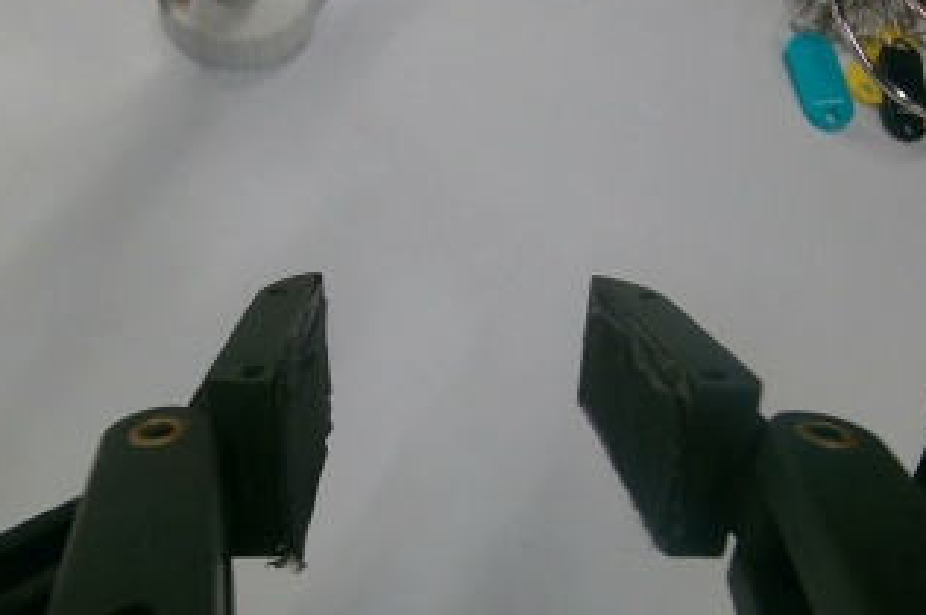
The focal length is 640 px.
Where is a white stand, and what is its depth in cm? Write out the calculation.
Pixel: (241, 24)
Opposite edges: (165, 27), (312, 27)
Apparent span = 312 - 165 = 147 px
Physical span: about 5.4 cm
Distance from the camera = focal length * physical span / apparent span = 640 * 5.4 / 147 = 23.5 cm
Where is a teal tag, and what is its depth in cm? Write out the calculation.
Pixel: (810, 54)
Opposite edges: (803, 34), (835, 129)
Apparent span = sqrt((835 - 803)^2 + (129 - 34)^2) = 100 px
Physical span: about 4.6 cm
Distance from the camera = focal length * physical span / apparent span = 640 * 4.6 / 100 = 29.4 cm
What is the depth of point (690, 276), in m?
0.243
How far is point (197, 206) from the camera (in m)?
0.224
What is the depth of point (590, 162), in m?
0.252
